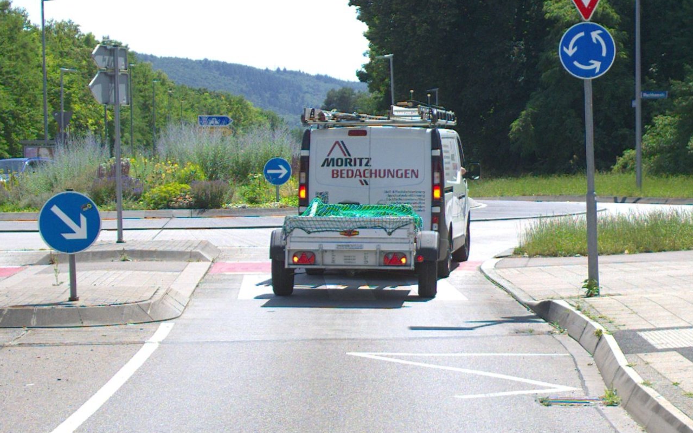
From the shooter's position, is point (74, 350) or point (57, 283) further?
point (57, 283)

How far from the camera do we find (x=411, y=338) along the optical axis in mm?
16517

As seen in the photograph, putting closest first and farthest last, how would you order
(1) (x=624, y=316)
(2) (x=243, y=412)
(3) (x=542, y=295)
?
(2) (x=243, y=412)
(1) (x=624, y=316)
(3) (x=542, y=295)

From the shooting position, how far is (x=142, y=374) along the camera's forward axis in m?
13.6

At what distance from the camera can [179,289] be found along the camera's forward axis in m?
21.3

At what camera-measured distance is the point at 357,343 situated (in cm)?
1602

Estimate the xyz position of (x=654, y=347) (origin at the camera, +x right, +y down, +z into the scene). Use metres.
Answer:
(2.34, 0.99, 14.08)

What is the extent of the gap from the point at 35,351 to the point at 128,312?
232 cm

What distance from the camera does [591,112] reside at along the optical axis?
255 ft

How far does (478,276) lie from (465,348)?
8.13 m

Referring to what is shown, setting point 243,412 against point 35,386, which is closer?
point 243,412

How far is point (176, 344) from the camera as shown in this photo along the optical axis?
15893 mm

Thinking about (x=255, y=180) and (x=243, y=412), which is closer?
(x=243, y=412)

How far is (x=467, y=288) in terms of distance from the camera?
22.0 metres

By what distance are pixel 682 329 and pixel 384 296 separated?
602 centimetres

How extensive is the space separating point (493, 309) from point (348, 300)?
1.73 m

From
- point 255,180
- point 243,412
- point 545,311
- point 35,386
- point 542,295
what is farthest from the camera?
point 255,180

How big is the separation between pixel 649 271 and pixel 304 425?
1279cm

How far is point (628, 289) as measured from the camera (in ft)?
67.9

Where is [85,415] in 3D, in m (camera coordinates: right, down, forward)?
(-1.62, 1.22, 11.59)

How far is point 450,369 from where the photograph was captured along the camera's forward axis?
14339mm

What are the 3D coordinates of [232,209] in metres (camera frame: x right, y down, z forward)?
(-2.34, -0.15, 38.31)

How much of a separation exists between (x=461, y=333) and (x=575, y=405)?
180 inches
